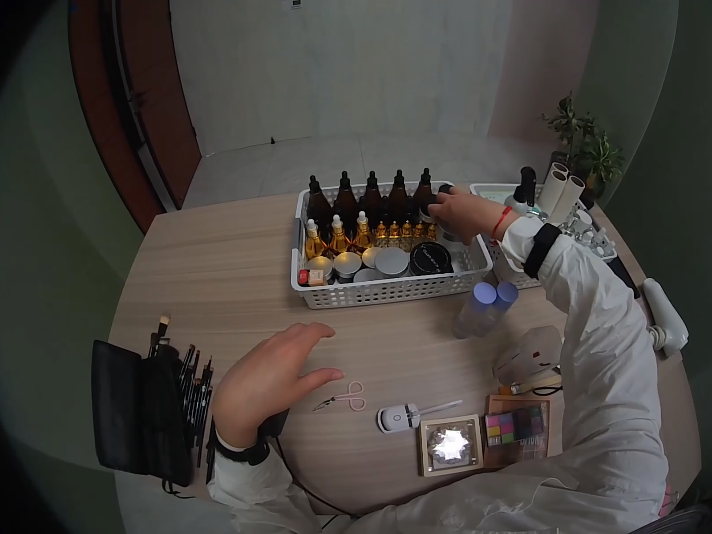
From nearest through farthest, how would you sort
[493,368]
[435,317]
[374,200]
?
1. [493,368]
2. [435,317]
3. [374,200]

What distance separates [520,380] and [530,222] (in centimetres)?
25.4

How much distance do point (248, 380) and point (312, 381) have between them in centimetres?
6.7

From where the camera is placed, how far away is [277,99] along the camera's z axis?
219.2cm

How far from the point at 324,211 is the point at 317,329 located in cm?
32.7

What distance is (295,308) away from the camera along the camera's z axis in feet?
1.601

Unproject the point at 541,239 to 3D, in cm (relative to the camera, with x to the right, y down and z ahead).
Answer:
(21.5, -3.1, 26.6)

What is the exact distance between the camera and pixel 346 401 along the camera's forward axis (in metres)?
0.382

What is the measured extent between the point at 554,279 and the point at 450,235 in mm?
224

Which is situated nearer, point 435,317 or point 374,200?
point 435,317

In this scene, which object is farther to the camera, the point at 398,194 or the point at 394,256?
the point at 398,194

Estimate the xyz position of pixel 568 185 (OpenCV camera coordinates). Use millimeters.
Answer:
(474, -182, 459)

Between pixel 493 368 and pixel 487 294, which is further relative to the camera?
pixel 493 368

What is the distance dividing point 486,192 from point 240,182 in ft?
6.219

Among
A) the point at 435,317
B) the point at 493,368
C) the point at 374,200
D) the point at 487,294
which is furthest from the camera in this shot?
the point at 374,200

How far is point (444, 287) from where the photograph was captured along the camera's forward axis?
461mm

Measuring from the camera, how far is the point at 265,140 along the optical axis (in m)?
2.377

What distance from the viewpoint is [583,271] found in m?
0.217

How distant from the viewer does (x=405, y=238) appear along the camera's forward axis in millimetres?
522

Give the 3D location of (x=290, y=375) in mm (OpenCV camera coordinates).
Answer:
(-57, 93, 218)

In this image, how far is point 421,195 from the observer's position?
53.4 centimetres

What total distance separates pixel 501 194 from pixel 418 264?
29.3cm

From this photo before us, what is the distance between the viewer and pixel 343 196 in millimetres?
532
